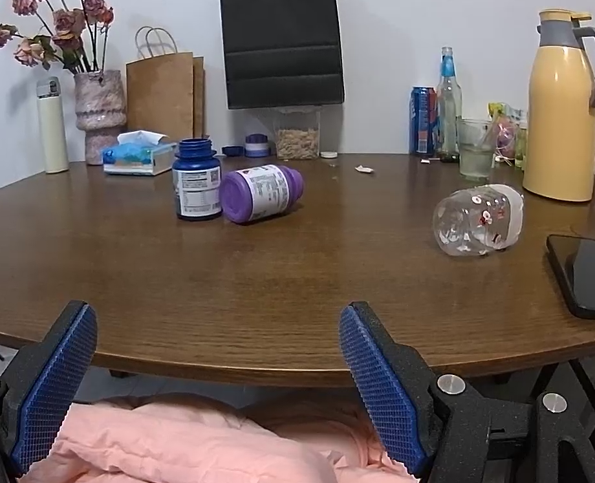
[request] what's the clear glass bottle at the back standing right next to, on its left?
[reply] it's standing next to a blue and red can.
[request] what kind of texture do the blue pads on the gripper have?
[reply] a fine bumpy, grid-like texture
[request] distance camera pixel (x=288, y=182)
[reply] roughly 49.0 centimetres
[request] The purple bottle at (x=264, y=194) nearer to the lens than the brown wooden table at (x=290, y=302)?
[reply] nope
[request] What's the distance to the blue bottle at (x=197, y=180) from the camera position?
[reply] roughly 46.7 centimetres
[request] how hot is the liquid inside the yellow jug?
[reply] i can't tell from a photo how hot it is, or even whether there's any liquid in it.
[request] As seen in the photo, which lies farther from the camera: pixel (x=42, y=428) or pixel (x=320, y=295)?
[reply] pixel (x=320, y=295)
